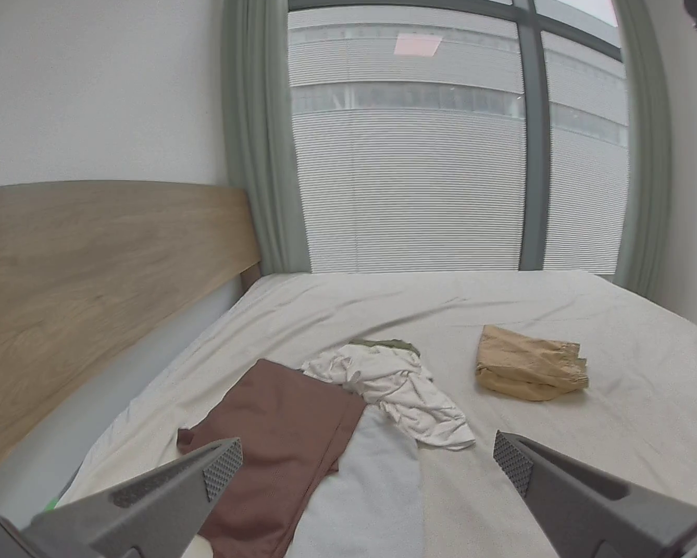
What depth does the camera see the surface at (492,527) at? 225 millimetres.
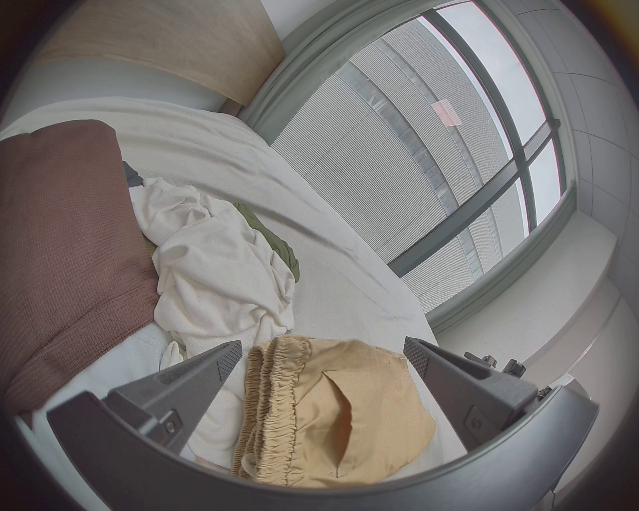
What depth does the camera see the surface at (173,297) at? 111 millimetres.
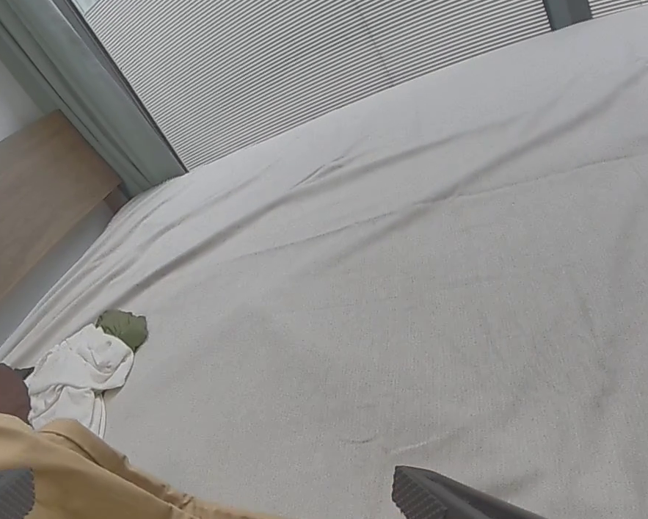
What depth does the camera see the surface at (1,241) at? 856 millimetres.
